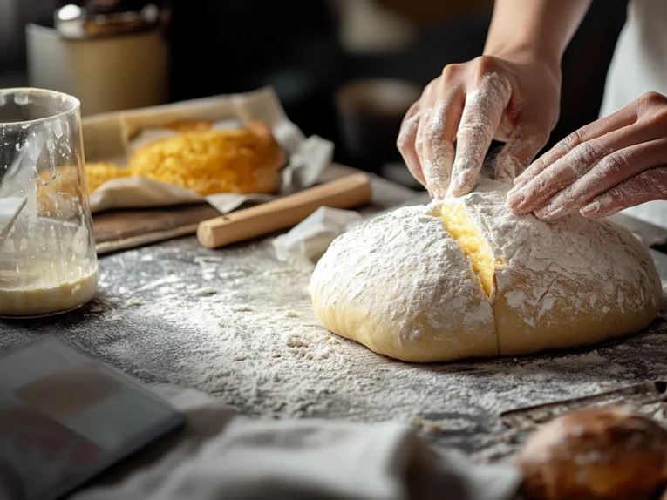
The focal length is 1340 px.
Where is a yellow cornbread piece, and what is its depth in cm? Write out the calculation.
Pixel: (214, 161)
Opposite edges: (129, 161), (283, 159)
Size in pixels = sqrt((283 - 129)^2 + (161 - 159)^2) = 154 px
Actual size ≈ 13.9 cm
Distance = focal length * actual size / size in pixels = 1340 * 13.9 / 154 = 120.9 cm
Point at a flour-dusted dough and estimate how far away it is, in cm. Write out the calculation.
Pixel: (482, 280)
Opposite edges: (310, 283), (659, 280)
Size in pixels = sqrt((659 - 310)^2 + (283 - 280)^2) = 349 px
Actual size ≈ 23.9 cm
Distance = focal length * actual size / size in pixels = 1340 * 23.9 / 349 = 91.8 cm
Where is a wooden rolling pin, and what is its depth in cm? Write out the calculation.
Pixel: (286, 212)
Opposite edges: (198, 238), (371, 183)
Size in pixels = sqrt((371 - 198)^2 + (238 - 183)^2) = 182 px
Actual size ≈ 15.5 cm
Distance = focal length * actual size / size in pixels = 1340 * 15.5 / 182 = 114.1 cm
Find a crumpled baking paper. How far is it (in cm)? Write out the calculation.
Pixel: (315, 233)
Opposite edges: (275, 255), (357, 212)
Size in pixels = sqrt((357 - 275)^2 + (255 - 212)^2) = 93 px
Actual size ≈ 7.4 cm
Distance = focal length * actual size / size in pixels = 1340 * 7.4 / 93 = 106.6 cm
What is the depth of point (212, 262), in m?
1.077
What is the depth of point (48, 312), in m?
0.969
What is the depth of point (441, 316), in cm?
90.0
